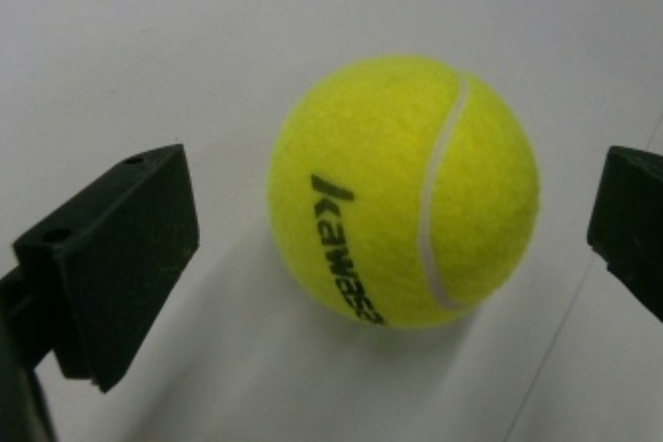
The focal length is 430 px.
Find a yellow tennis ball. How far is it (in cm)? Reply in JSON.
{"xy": [404, 181], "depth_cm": 8.0}
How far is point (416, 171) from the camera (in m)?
0.08
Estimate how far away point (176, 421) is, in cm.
10.7
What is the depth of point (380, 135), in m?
0.08
